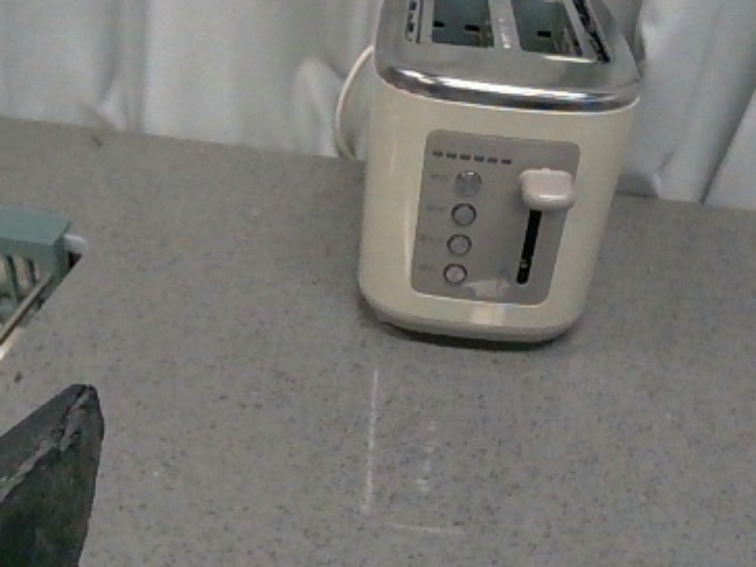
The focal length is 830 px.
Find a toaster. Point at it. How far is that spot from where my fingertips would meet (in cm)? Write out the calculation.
Where the fingertips would meet: pixel (444, 414), depth ≈ 10.2 cm
Toaster: pixel (507, 90), depth ≈ 43.4 cm
Ahead = object depth - fingertip depth = 43.4 - 10.2 = 33.2 cm
Right of the fingertips ≈ 6.7 cm
Down from the fingertips ≈ -10.9 cm
Straight-line distance = sqrt(ahead^2 + right^2 + down^2) = sqrt(33.2^2 + 6.7^2 + (-10.9)^2) = 35.6 cm
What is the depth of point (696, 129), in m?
0.696
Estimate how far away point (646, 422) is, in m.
0.495
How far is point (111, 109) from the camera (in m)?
0.779
